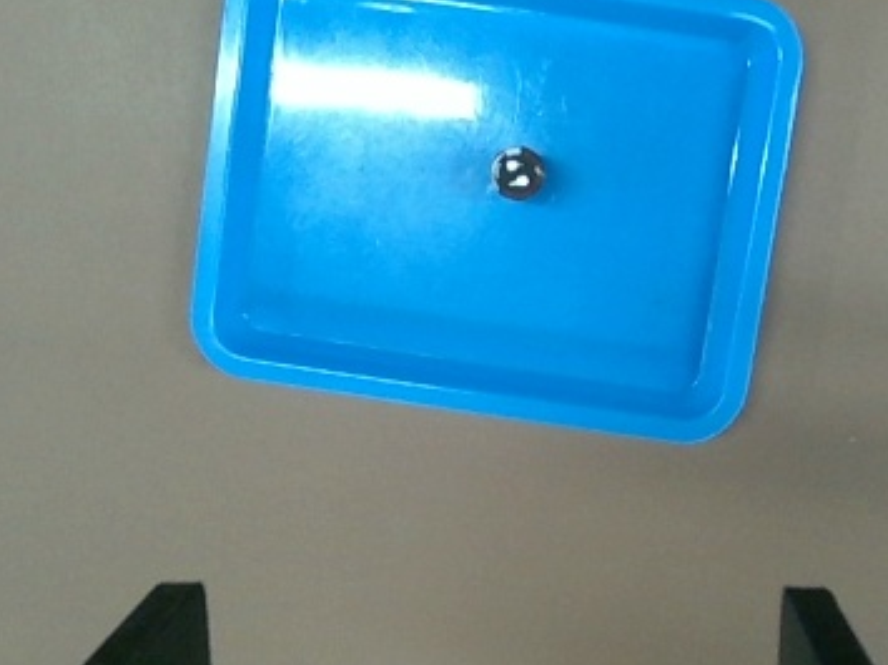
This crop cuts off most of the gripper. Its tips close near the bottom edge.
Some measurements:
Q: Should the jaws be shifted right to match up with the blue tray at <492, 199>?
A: no
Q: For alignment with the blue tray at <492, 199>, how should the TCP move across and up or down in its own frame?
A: left: 28 mm, then up: 70 mm
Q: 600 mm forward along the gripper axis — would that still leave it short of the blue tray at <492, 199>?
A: no
